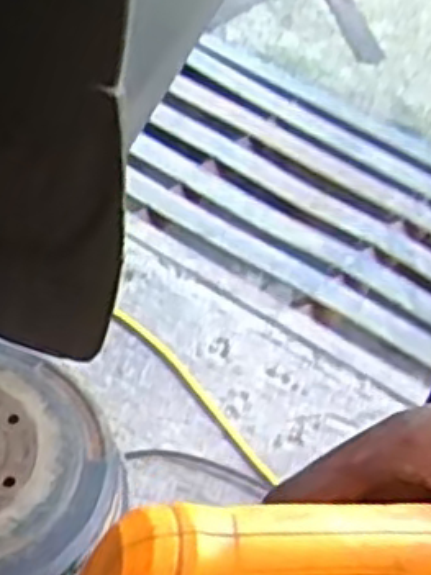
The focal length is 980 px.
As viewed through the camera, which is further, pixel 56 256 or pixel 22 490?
pixel 22 490

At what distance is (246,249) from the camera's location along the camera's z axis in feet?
4.115

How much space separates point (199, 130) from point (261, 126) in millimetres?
107

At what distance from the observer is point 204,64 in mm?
1605

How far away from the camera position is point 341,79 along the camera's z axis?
1.667m

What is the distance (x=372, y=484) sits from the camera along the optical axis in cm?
28.9

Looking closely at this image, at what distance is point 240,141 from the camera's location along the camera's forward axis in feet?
4.737

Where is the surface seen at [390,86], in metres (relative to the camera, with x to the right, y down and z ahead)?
(0.285, -0.328, 1.662)

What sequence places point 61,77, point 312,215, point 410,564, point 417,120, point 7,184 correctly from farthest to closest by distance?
1. point 417,120
2. point 312,215
3. point 7,184
4. point 61,77
5. point 410,564

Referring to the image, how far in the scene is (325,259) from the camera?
50.67 inches

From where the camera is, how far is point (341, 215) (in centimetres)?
136.4

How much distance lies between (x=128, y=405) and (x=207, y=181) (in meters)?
0.429

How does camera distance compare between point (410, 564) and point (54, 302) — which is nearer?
point (410, 564)

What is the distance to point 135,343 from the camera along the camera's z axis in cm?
108.9

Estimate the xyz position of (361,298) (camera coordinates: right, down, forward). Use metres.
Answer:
(0.176, 0.015, 1.205)

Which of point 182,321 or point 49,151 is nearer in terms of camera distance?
point 49,151

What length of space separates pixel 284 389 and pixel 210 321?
120 millimetres

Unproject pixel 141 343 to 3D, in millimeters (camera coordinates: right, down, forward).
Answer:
(-82, 62, 1092)

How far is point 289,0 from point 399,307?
0.795 m

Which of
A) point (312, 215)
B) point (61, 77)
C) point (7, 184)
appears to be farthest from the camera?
point (312, 215)

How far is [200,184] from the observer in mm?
1343

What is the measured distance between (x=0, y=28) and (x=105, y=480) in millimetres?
453

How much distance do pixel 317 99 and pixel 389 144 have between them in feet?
0.500
